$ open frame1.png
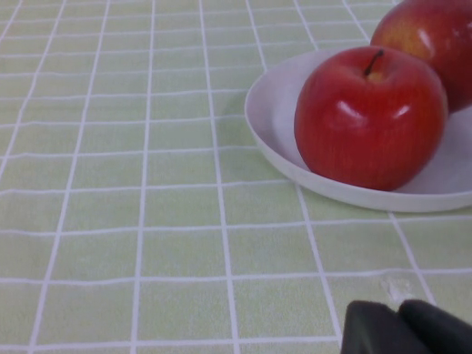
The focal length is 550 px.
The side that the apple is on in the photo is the right.
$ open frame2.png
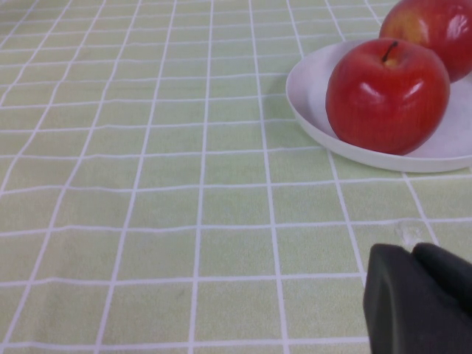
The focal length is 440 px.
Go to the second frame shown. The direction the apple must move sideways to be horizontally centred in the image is left.
